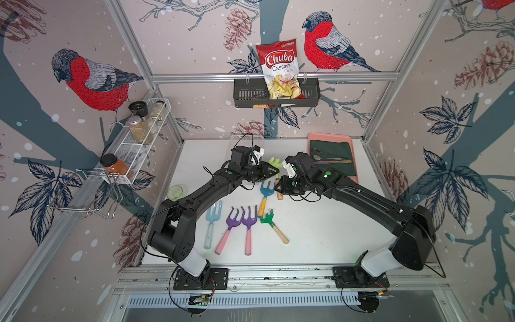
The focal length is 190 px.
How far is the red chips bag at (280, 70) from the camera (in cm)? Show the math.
Real span ≈ 23.8 cm
Edge pixels: (276, 42), (283, 98)
Apparent span = √((283 - 276)² + (98 - 42)²) = 56 px
Depth = focal length · real span / apparent span = 190 · 23.8 / 56 = 80.8 cm
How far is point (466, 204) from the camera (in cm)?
66.4
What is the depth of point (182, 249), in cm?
45.4
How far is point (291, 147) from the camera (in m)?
1.210
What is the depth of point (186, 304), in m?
0.703
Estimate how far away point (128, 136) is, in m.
0.752
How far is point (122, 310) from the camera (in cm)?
69.5
